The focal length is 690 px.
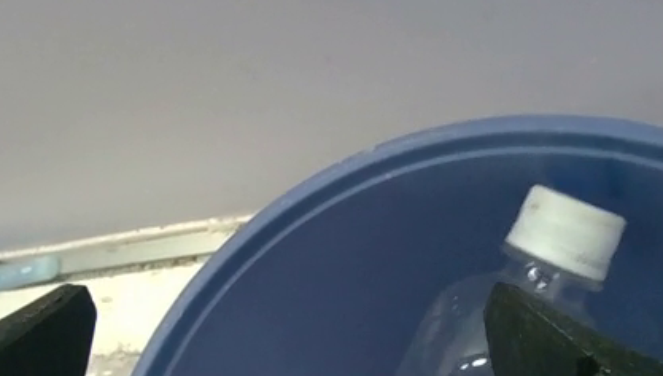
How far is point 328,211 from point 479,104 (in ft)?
0.742

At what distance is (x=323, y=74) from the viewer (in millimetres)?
395

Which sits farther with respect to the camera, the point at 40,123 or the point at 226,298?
the point at 40,123

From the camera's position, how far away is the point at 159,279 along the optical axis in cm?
58.4

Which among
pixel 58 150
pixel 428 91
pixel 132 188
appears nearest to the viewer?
pixel 428 91

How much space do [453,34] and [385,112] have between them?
83mm

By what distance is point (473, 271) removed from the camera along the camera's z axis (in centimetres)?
26.2

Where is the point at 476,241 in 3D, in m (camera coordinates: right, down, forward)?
(0.051, 0.019, 0.246)

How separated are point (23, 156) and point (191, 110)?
0.486 feet

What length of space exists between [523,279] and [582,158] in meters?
0.040

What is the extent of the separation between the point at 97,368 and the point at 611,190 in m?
0.478

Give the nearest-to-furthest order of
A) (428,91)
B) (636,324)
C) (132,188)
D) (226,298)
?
(226,298) < (636,324) < (428,91) < (132,188)

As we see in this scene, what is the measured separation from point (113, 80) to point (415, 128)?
189 mm

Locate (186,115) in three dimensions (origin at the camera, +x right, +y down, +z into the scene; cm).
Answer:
(-9.2, -4.6, 43.6)

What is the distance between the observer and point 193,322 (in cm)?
22.9

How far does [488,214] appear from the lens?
233mm

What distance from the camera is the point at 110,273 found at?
0.611m

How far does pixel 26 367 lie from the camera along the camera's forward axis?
11.3 cm

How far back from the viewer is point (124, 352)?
1.852 ft

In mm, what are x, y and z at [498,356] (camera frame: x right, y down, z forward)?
(34, 34, 139)

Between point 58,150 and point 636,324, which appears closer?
point 636,324

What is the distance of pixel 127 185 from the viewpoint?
0.533 metres
